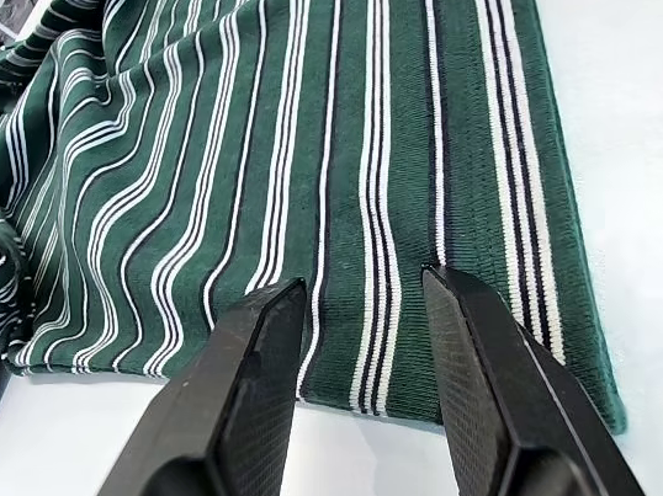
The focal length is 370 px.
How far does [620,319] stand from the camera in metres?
0.082

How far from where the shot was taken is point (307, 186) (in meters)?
0.151

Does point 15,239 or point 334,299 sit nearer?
point 334,299

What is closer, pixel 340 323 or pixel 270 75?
pixel 340 323

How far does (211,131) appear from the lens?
185 mm

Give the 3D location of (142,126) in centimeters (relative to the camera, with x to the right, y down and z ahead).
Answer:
(-11.2, -7.2, 23.1)

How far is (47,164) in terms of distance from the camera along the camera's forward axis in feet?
1.041

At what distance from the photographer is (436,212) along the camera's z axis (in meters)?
0.111

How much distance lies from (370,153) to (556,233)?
0.068 metres

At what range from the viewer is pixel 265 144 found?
0.550ft

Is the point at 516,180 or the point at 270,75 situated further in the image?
the point at 270,75

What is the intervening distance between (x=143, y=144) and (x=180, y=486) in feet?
0.689

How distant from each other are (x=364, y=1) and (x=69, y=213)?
7.96 inches

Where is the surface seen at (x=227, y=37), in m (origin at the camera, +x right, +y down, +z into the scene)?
(-0.056, -0.114, 0.211)

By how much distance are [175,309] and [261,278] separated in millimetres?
46

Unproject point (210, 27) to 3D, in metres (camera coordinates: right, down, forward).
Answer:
(-0.070, -0.127, 0.226)

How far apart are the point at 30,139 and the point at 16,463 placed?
24.8cm

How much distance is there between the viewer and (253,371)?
0.206ft

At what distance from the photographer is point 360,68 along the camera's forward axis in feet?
0.495

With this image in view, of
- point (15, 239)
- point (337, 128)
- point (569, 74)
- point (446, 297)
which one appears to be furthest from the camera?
point (15, 239)

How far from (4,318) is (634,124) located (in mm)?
333

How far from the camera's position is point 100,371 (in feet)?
0.584

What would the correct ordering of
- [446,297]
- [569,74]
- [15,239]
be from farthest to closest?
[15,239]
[569,74]
[446,297]
